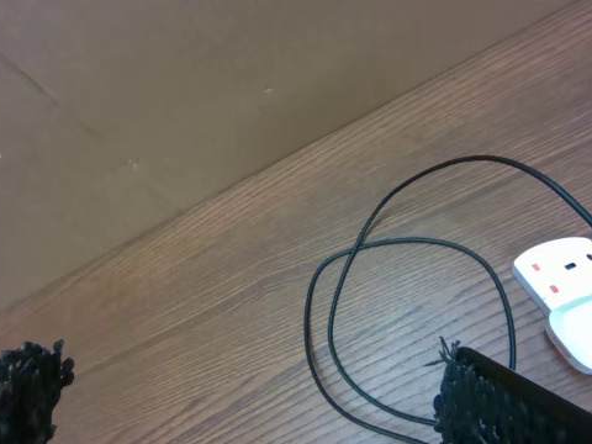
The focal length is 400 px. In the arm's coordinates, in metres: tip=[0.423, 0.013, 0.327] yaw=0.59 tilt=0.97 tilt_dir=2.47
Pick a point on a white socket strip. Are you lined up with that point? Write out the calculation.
White socket strip: at (574, 283)
Where the gripper would land if lowered vertically: (401, 413)
Gap right in the image: about 0.156 m
Gap up in the image: about 0.096 m
Image right, in the arm's axes = (cos(yaw), sin(yaw)) = (cos(0.59), sin(0.59)) = (0.831, 0.556)
Image up, in the arm's axes = (-sin(yaw), cos(yaw)) = (-0.556, 0.831)
Move = gap right * image right + gap up * image up = 0.156 * (0.831, 0.556) + 0.096 * (-0.556, 0.831) = (0.076, 0.167) m
Target = tip + move = (0.423, 0.013) + (0.076, 0.167) = (0.499, 0.180) m
Distance to move = sqrt(0.076^2 + 0.167^2) = 0.183 m
Lined up (within 0.02 m)? 0.183 >= 0.02, so no
